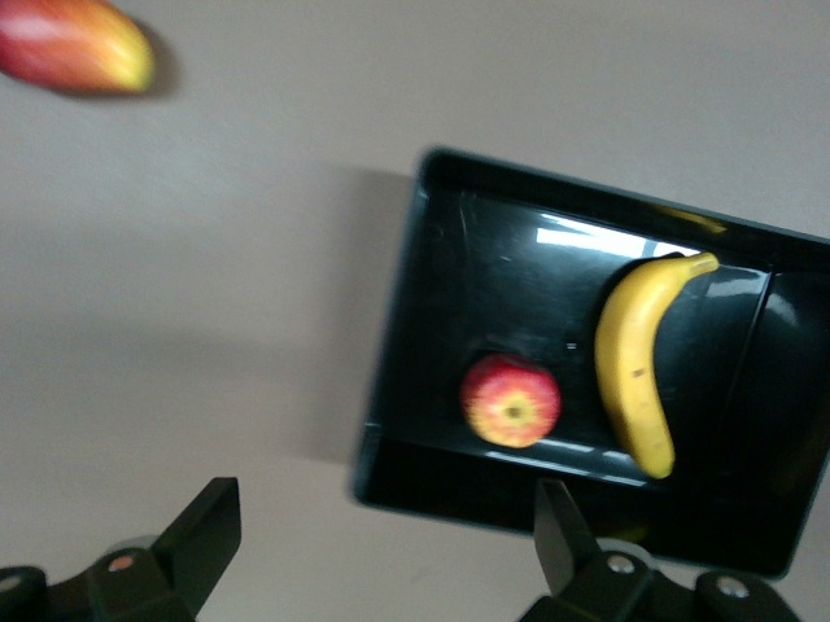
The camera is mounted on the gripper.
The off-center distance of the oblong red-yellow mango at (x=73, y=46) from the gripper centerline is 8.7 inches left.
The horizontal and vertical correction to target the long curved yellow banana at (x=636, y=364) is 7.1 inches right and 0.2 inches up.
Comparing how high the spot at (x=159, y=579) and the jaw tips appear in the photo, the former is lower.
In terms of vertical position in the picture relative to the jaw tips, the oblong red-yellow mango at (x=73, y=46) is further up.
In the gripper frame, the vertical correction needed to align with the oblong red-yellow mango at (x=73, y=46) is 9.0 inches up.
